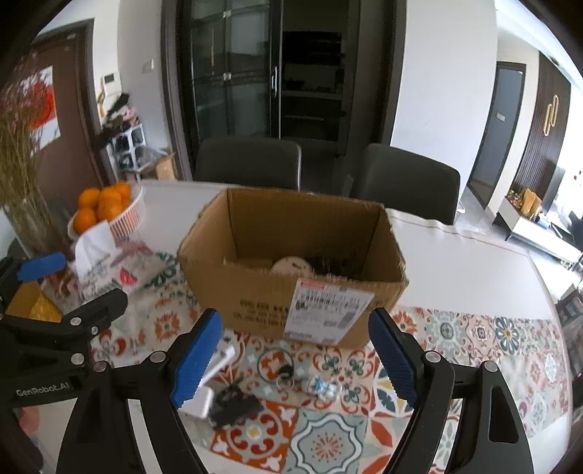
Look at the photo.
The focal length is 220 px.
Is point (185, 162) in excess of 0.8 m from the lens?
yep

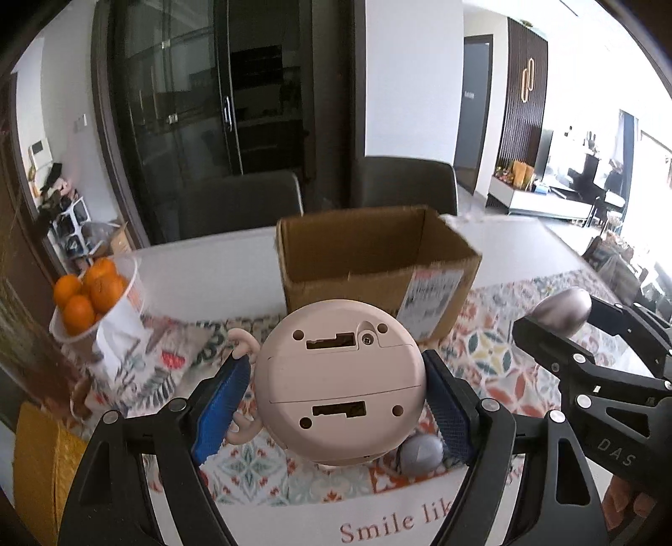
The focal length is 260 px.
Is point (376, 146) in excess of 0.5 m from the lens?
yep

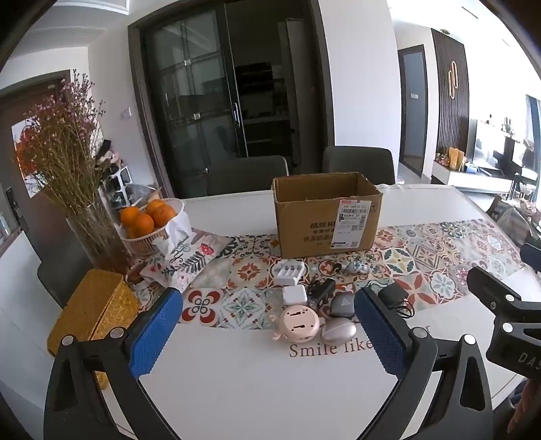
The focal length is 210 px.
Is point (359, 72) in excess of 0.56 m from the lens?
yep

